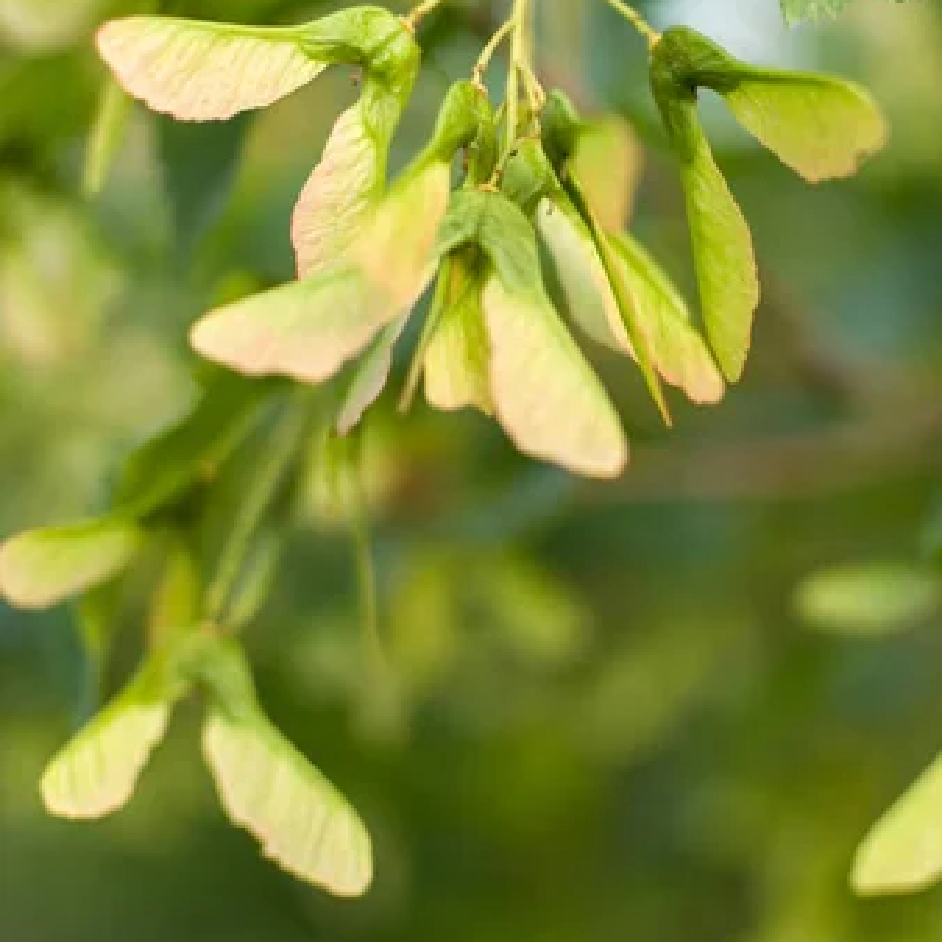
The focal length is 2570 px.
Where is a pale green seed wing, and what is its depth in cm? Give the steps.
Pixel: (720, 260)
Endpoints: (700, 135), (739, 374)
Span in pixels = √((739 − 700)² + (374 − 135)²) = 242 px
True span ≈ 2.3 cm
Distance from the camera = focal length × true span / span in pixels = 2570 × 2.3 / 242 = 24.4 cm
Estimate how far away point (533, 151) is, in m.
0.248
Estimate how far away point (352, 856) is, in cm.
26.3
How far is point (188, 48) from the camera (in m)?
0.245
